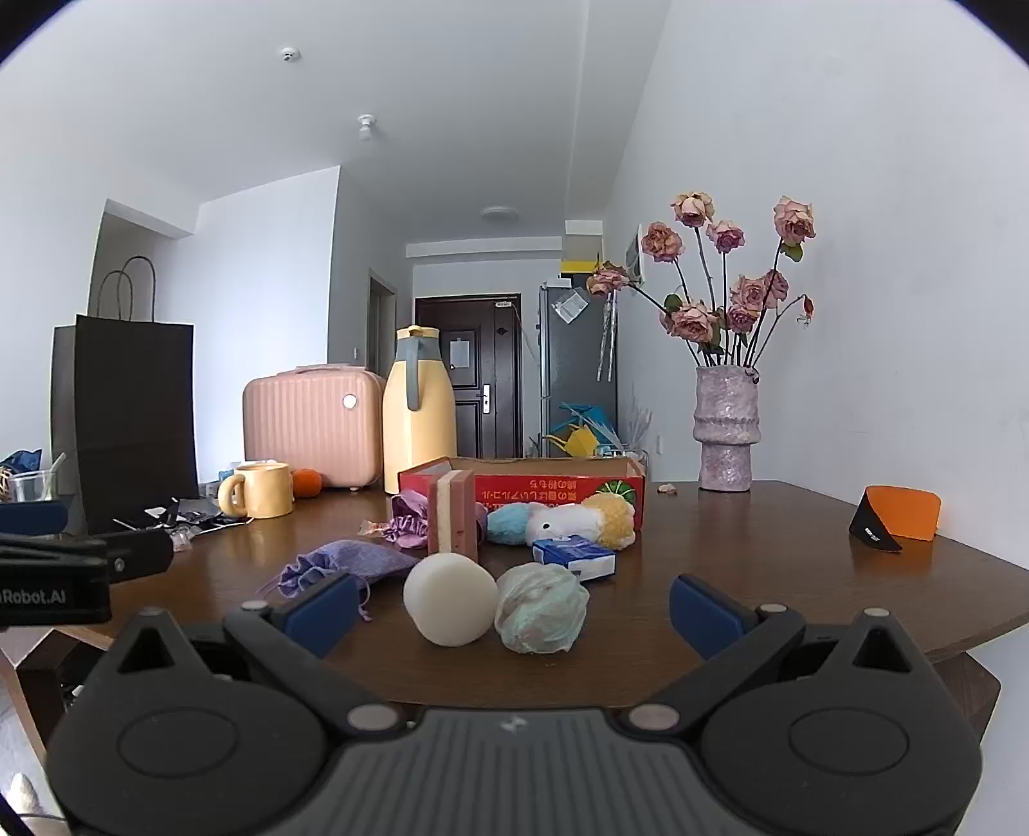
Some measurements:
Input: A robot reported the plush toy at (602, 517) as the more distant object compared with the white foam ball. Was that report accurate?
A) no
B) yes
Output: B) yes
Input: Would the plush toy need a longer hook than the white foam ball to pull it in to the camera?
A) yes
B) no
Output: A) yes
